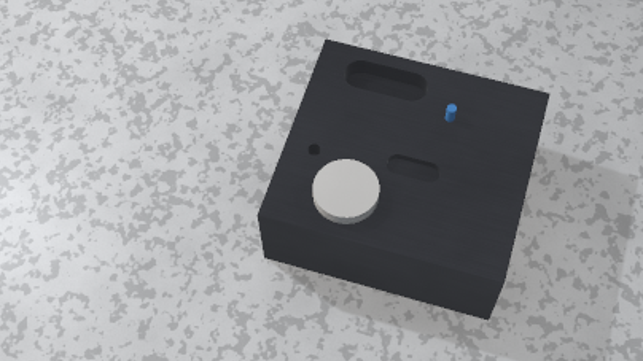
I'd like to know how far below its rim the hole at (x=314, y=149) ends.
8 mm.

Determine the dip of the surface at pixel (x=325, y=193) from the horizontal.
1 degree.

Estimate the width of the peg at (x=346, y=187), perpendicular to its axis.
30 mm.

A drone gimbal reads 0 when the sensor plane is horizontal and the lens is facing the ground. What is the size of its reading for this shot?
30 degrees.

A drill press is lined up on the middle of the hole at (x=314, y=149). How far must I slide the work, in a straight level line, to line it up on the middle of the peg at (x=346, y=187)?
28 mm.

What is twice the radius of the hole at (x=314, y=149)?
6 mm.

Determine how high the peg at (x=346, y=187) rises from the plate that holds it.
6 mm.

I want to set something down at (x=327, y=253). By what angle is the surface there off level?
90 degrees.

